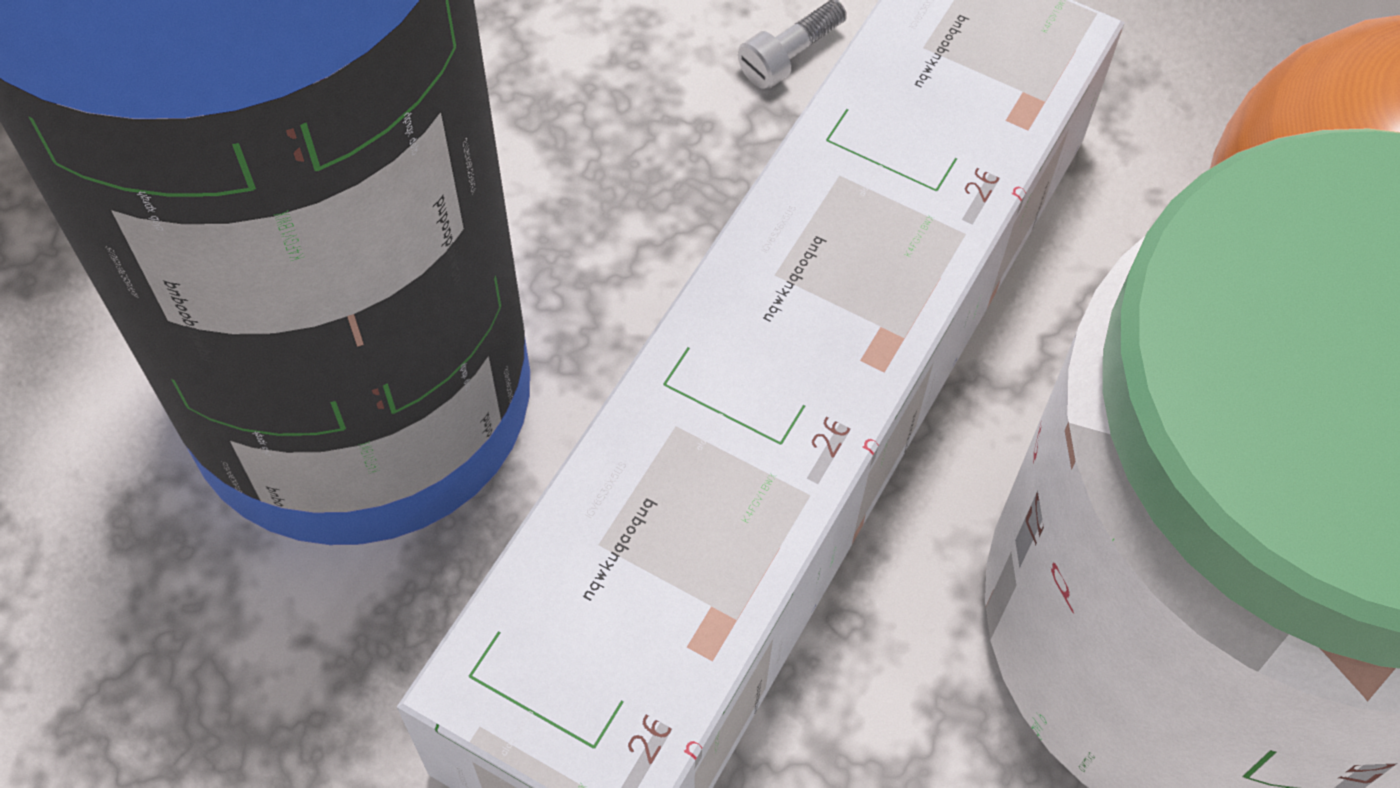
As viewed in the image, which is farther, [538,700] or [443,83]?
[538,700]

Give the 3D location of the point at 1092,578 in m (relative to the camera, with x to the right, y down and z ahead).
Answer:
(0.057, 0.027, 0.241)

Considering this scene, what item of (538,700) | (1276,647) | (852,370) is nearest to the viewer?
(1276,647)

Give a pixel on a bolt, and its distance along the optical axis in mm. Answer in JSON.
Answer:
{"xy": [777, 51], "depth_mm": 357}

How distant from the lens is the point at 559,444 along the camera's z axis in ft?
1.06

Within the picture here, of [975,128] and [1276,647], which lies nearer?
[1276,647]

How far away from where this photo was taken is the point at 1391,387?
0.717 ft

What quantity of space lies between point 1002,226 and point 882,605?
7.3cm

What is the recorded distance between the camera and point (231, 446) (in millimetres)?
281

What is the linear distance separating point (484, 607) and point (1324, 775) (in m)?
0.13

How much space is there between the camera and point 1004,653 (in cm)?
29.1

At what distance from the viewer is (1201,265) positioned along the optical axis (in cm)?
22.7

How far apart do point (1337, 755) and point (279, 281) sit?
163 millimetres

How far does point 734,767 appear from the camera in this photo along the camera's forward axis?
0.961 ft

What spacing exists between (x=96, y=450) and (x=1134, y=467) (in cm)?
20.0

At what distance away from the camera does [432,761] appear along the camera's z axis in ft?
0.91

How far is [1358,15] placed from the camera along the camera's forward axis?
378 mm

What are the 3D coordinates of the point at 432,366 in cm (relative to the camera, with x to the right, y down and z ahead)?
(-4.3, -0.4, 27.1)
